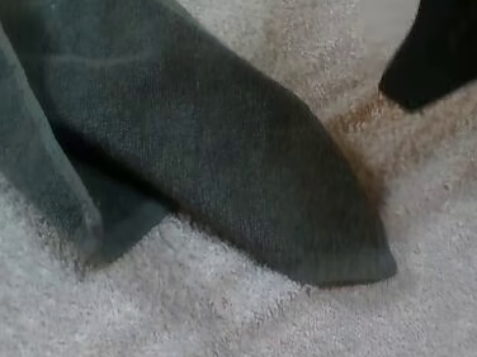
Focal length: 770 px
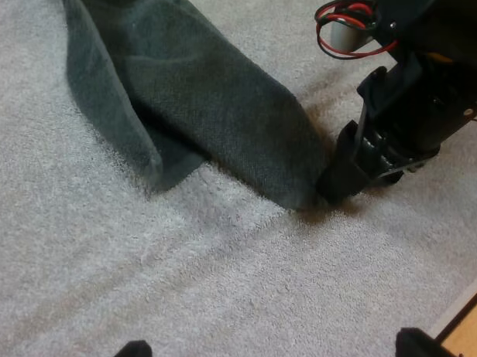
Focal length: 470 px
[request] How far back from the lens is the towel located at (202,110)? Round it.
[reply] 35 centimetres
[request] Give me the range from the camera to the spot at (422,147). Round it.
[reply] 27 centimetres
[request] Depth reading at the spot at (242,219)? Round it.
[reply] 32 centimetres
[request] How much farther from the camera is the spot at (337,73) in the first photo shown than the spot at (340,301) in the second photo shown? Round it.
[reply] 8 centimetres
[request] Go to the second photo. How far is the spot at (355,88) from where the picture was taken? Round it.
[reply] 38 centimetres
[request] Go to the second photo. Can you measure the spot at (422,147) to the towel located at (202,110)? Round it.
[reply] 16 centimetres
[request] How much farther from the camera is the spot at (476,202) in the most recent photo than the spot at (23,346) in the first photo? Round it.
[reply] 6 centimetres
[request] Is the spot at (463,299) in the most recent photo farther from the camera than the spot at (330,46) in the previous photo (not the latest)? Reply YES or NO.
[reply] NO
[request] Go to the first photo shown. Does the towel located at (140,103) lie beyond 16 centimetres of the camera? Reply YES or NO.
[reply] YES
